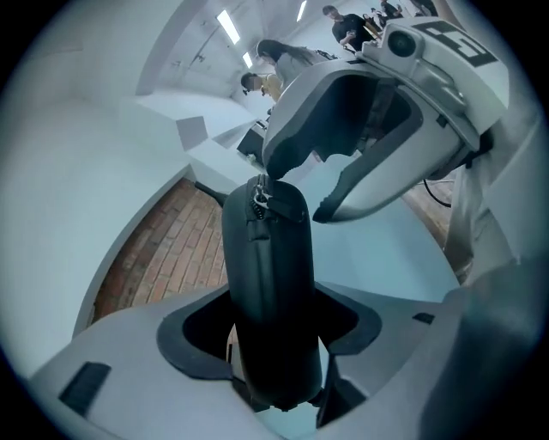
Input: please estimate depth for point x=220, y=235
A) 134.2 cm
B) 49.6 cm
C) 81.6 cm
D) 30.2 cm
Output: C)
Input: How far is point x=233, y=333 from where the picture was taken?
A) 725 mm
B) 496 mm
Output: B)
